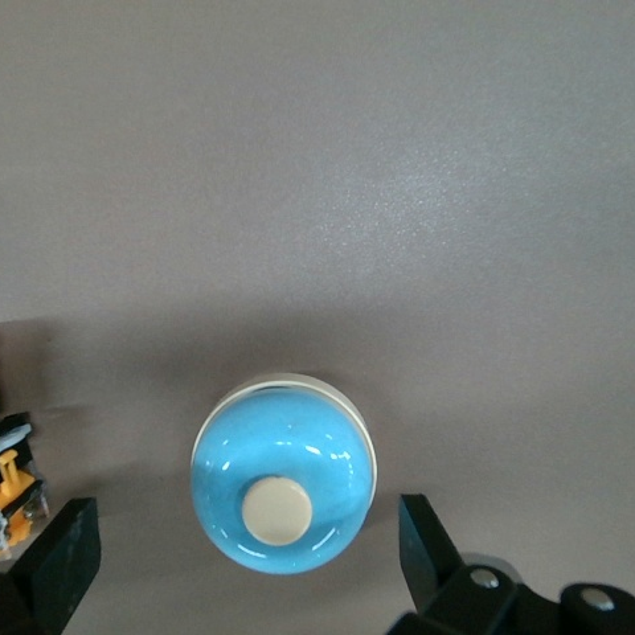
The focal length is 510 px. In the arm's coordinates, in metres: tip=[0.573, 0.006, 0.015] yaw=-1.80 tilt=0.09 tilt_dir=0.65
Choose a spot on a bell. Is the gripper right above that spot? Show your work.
Bell: at (282, 492)
Going straight down, the gripper lands at: (248, 506)
Gap right in the image ≈ 0.012 m
Gap up in the image ≈ 0.012 m
Image right, in the arm's axes = (cos(yaw), sin(yaw)) = (cos(-1.80), sin(-1.80)) = (-0.227, -0.974)
Image up, in the arm's axes = (-sin(yaw), cos(yaw)) = (0.974, -0.227)
Move = gap right × image right + gap up × image up = 0.012 × (-0.227, -0.974) + 0.012 × (0.974, -0.227) = (0.009, -0.014) m
Target = tip + move = (0.573, 0.006) + (0.009, -0.014) = (0.582, -0.008) m
Distance to move = √(0.009² + (-0.014)²) = 0.017 m
Lined up (within 0.02 m)? 0.017 < 0.02, so yes
